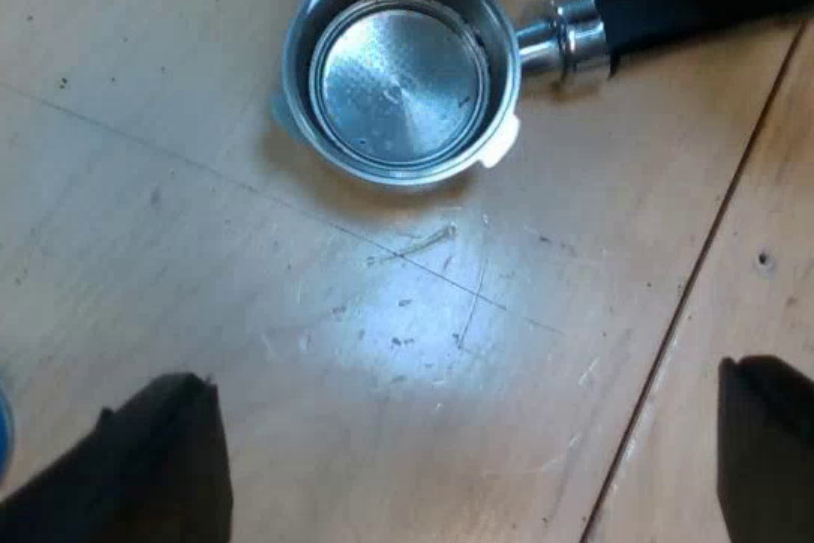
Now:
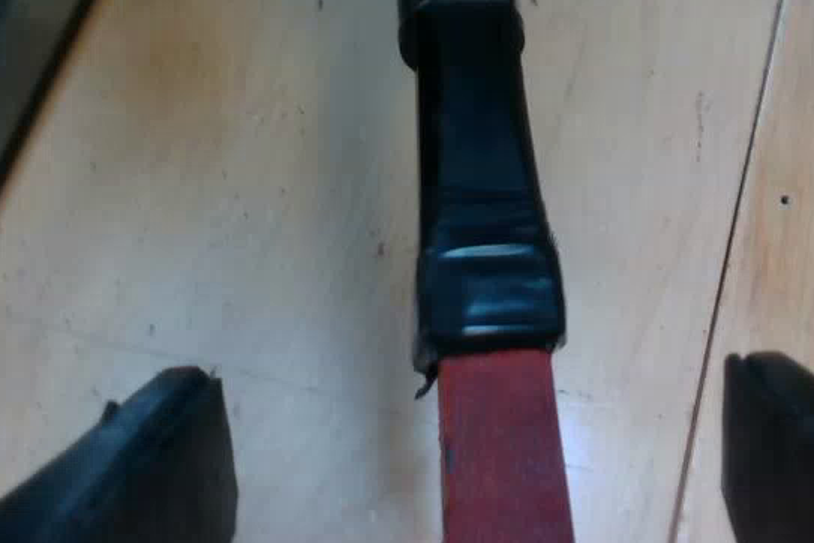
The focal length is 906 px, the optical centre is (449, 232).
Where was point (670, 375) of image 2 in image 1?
[669, 241]
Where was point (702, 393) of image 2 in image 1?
[700, 266]
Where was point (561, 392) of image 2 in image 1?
[542, 239]
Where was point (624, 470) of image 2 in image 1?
[597, 336]
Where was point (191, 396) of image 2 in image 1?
on the gripper
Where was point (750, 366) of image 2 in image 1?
on the gripper
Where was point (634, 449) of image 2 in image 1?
[613, 315]
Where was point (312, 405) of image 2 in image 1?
[251, 207]
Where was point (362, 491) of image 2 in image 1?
[296, 313]
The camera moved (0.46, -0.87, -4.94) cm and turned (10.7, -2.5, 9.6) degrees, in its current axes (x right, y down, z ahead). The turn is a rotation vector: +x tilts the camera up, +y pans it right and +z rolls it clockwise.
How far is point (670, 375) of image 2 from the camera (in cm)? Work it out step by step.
In image 1: (669, 241)
Lens distortion: small
Without the rotation = (669, 241) rotated by (-10.7, 2.5, -9.6) degrees = (728, 371)
Parallax in x = 728 - 670 = 58 px
Pixels from centre = 728 - 449 = 279 px
Depth = (focal length * move right - pixels from centre * move ahead) / parallax = (906 * 0.46 - 279 * (-4.94)) / 58 = (416.76 - (-1378.26)) / 58 = 1795.02 / 58 = 30.9 cm
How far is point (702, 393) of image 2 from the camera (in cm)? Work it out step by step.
In image 1: (700, 266)
Lens distortion: small
Without the rotation = (700, 266) rotated by (-10.7, 2.5, -9.6) degrees = (765, 392)
Parallax in x = 765 - 702 = 63 px
Pixels from centre = 765 - 449 = 316 px
Depth = (focal length * move right - pixels from centre * move ahead) / parallax = (906 * 0.46 - 316 * (-4.94)) / 63 = (416.76 - (-1561.04)) / 63 = 1977.8 / 63 = 31.4 cm
